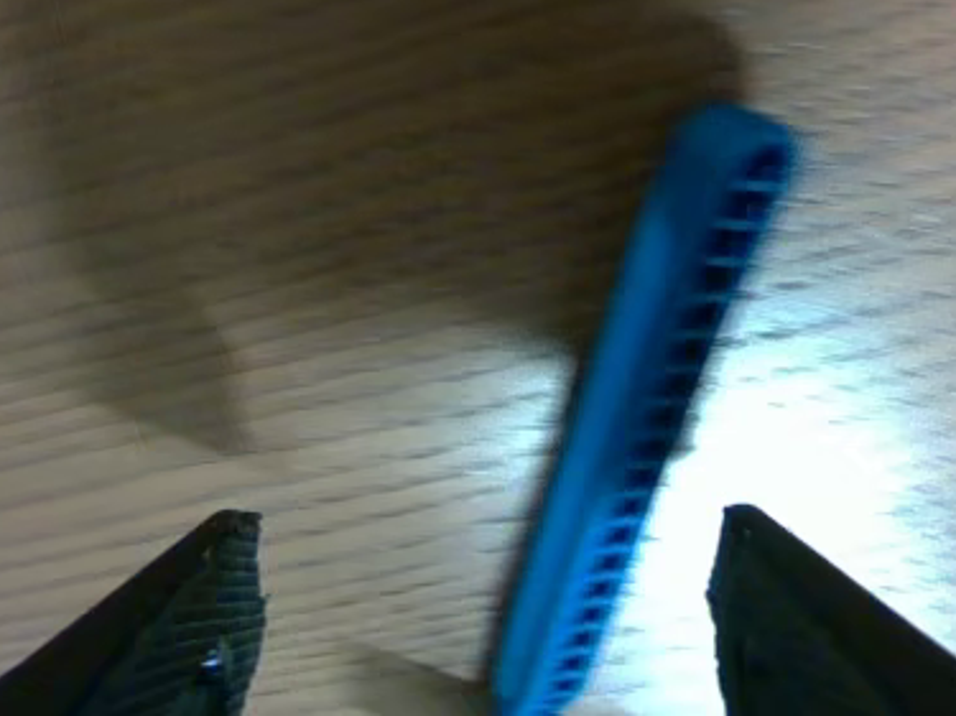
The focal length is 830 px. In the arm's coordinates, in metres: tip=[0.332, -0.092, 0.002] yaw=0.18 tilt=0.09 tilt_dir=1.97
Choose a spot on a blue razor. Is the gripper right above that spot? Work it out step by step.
Blue razor: at (669, 350)
Where the gripper would land: (462, 479)
Gap right in the image ≈ 0.022 m
Gap up in the image ≈ 0.025 m
Image right, in the arm's axes = (cos(yaw), sin(yaw)) = (cos(0.18), sin(0.18)) = (0.984, 0.179)
Image up, in the arm's axes = (-sin(yaw), cos(yaw)) = (-0.179, 0.984)
Move = gap right × image right + gap up × image up = 0.022 × (0.984, 0.179) + 0.025 × (-0.179, 0.984) = (0.017, 0.029) m
Target = tip + move = (0.332, -0.092) + (0.017, 0.029) = (0.349, -0.063) m
Length of the move = √(0.017² + 0.029²) = 0.034 m
Lined up (within 0.02 m)? 0.034 ≥ 0.02, so no
